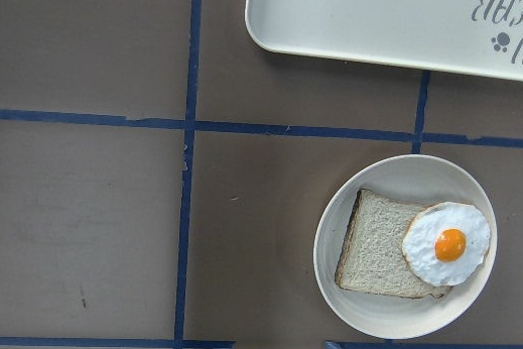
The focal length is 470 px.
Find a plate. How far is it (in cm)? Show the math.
Pixel: (427, 180)
Endpoints: (337, 314), (472, 179)
Span in pixels = √((472 − 337)² + (314 − 179)²) = 191 px
True span ≈ 19.7 cm
Depth = focal length × true span ÷ span in pixels = 470 × 19.7 ÷ 191 = 48.5 cm
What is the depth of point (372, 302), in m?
0.52
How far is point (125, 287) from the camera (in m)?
0.50
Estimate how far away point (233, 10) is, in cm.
45.8
